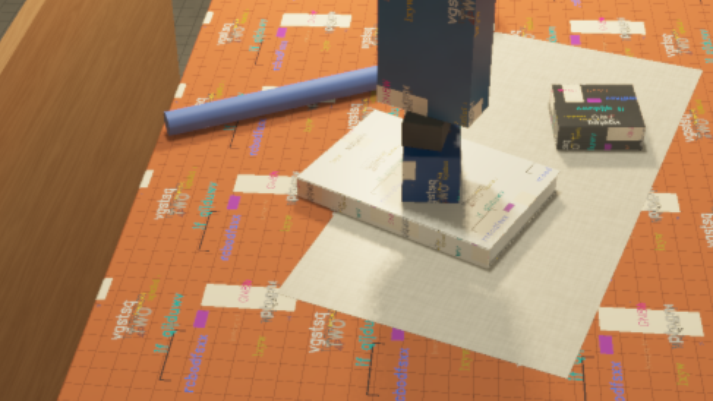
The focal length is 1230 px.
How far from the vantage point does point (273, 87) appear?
1340mm

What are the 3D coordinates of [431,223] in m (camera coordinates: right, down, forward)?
(0.066, 0.020, 1.107)

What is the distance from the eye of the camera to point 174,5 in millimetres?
2787

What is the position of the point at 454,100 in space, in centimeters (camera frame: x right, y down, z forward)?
(8.5, -8.7, 108.0)

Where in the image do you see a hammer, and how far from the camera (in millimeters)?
(270,101), 1279 millimeters

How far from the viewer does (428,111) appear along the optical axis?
43.36 inches

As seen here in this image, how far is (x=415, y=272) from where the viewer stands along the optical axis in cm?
108.5

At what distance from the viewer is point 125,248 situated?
111.6 cm

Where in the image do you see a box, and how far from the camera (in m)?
(435, 16), 1.043 m

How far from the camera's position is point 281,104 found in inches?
50.56

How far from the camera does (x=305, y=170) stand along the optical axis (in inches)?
46.24

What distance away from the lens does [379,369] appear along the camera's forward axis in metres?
0.989
